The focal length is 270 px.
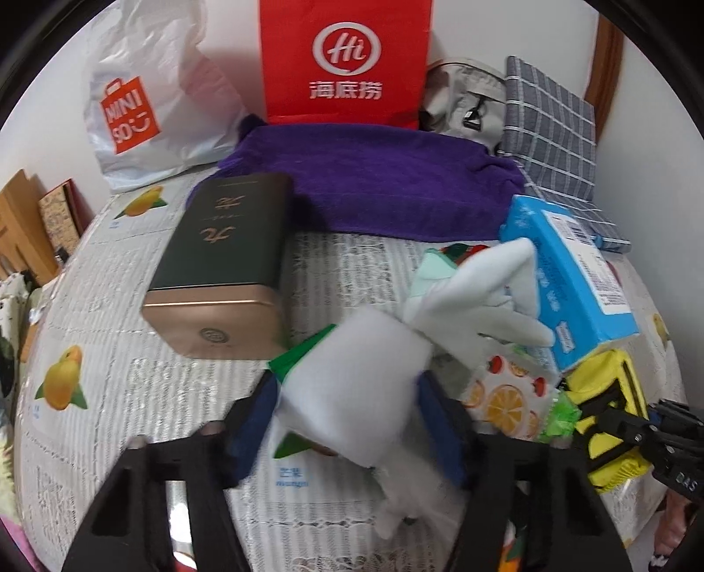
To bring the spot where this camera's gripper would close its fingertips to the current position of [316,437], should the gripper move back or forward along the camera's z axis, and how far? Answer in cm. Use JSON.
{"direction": "back", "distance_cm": 2.1}

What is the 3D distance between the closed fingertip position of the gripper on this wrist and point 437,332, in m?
0.060

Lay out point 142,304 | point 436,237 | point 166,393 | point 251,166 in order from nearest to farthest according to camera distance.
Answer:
point 142,304 → point 166,393 → point 436,237 → point 251,166

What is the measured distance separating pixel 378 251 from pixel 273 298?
0.125 m

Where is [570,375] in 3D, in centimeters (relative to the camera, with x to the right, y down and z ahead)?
(18.2, 5.7, 16.0)

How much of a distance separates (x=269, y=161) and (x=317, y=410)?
0.308m

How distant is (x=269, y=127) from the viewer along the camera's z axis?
1.013ft

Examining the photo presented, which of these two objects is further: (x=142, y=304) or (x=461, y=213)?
(x=461, y=213)

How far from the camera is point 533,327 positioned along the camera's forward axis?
0.158 m

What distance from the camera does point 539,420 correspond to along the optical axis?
0.114 m

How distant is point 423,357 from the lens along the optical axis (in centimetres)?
13.8

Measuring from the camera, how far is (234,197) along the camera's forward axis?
15.9 cm

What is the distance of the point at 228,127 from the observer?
283 mm

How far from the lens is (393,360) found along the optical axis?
130 millimetres

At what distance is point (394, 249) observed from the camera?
0.227 metres

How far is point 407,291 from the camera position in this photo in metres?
0.202

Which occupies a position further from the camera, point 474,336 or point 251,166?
point 251,166

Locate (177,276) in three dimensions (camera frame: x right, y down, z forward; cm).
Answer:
(-8.9, -1.6, 12.1)

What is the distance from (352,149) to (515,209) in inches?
9.19

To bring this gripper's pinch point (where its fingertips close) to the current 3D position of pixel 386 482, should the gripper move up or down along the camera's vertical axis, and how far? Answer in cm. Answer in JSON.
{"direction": "down", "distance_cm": 5.0}

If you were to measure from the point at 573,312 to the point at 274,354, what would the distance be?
214mm

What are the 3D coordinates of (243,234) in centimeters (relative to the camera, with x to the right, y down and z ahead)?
(-5.8, -4.0, 13.9)

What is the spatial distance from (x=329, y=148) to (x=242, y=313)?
30.3cm

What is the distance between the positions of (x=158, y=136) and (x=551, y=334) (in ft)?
1.467

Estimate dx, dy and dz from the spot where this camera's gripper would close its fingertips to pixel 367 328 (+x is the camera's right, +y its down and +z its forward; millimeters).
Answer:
(10, -23, 10)

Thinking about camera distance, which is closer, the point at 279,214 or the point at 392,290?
the point at 279,214

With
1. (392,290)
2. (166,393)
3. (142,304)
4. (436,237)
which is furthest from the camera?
(436,237)
